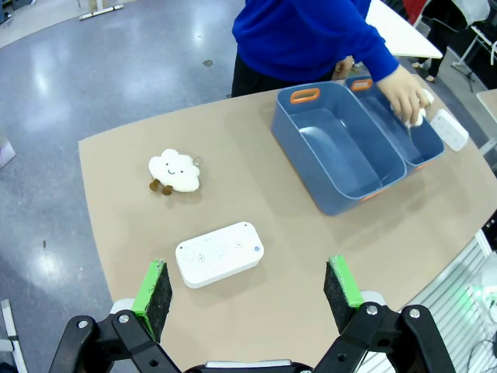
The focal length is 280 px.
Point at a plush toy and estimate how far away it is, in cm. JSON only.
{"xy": [173, 170], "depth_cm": 49.6}
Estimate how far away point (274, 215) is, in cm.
53.3
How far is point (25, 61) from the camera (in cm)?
174.8
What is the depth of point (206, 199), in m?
0.525
